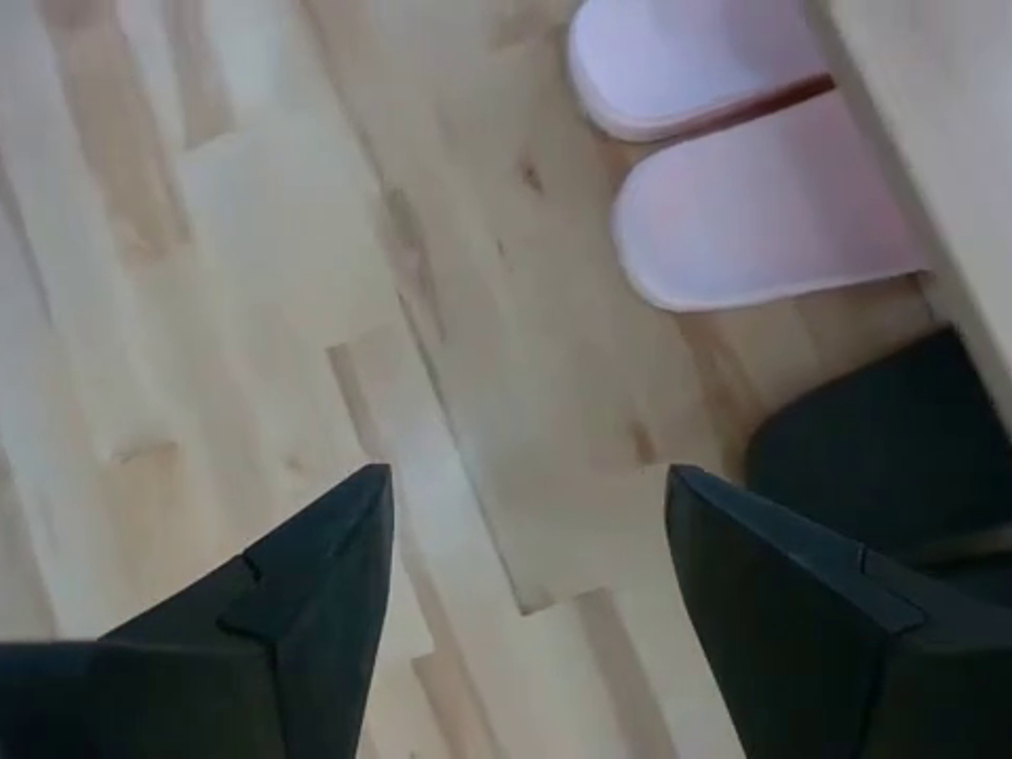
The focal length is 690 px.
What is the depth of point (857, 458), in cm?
29.9
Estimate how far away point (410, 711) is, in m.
0.331
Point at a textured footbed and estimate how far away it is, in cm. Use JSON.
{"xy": [753, 213], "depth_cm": 31.2}
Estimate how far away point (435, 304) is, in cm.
34.8
